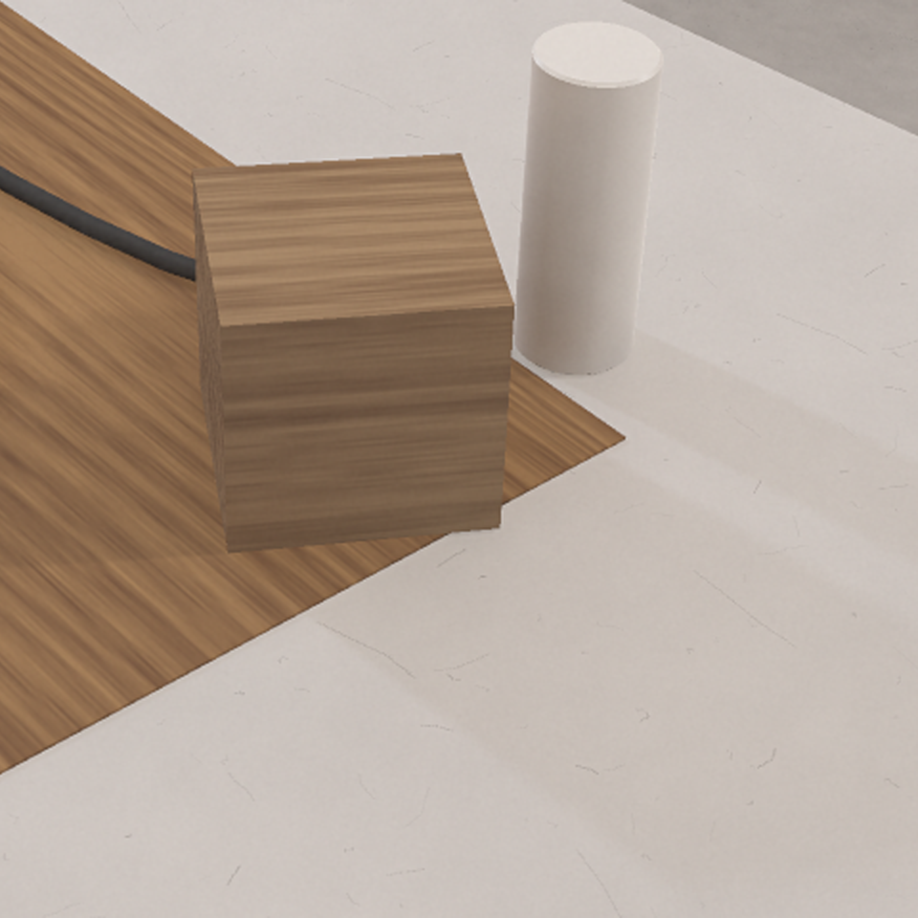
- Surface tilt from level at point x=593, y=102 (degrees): 90
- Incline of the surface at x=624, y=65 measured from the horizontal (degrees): 0
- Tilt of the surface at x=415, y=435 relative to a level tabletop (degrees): 90
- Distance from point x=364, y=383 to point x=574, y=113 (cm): 8
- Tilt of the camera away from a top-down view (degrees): 51
